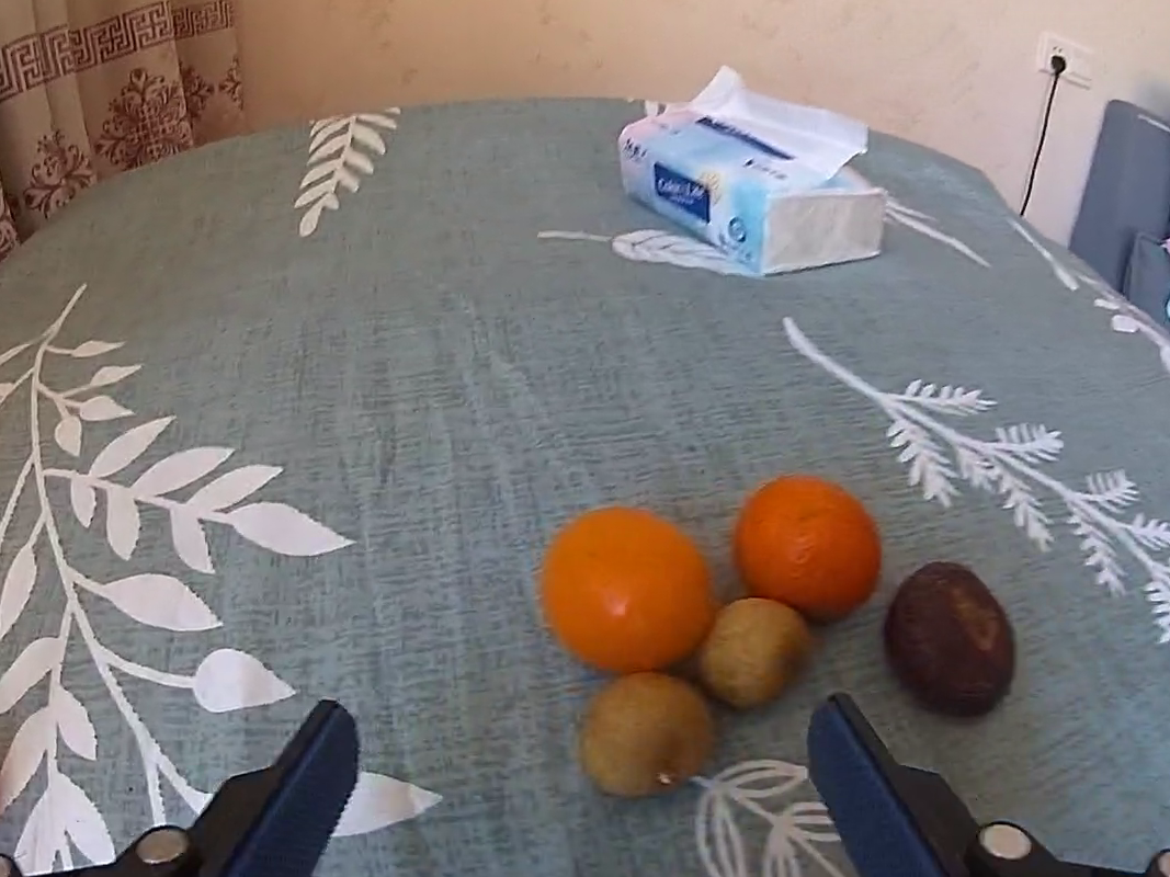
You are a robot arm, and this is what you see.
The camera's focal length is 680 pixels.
Which is more likely to get stuck when fed through a small hole, the tissue box at x=696, y=169 or the small brown fruit at x=647, y=722?
=> the tissue box
If both were moved onto an empty tray, which would take up more of its surface, the small brown fruit at x=647, y=722 or the tissue box at x=696, y=169?
=> the tissue box
